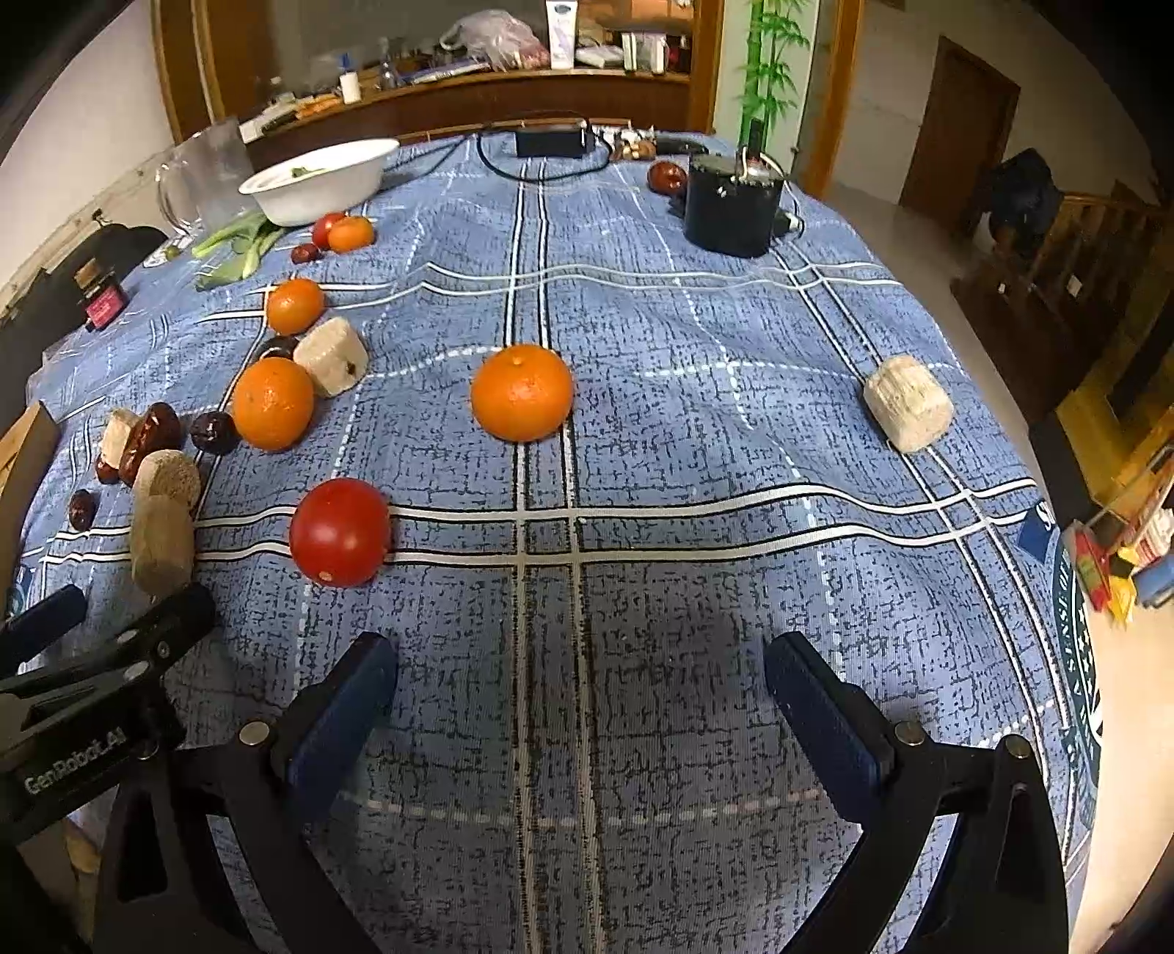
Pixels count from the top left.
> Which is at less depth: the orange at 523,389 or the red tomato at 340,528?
red tomato
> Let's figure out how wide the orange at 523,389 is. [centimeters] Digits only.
3.3
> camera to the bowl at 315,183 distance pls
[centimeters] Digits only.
24.2
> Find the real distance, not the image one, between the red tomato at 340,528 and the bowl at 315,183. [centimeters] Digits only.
32.8
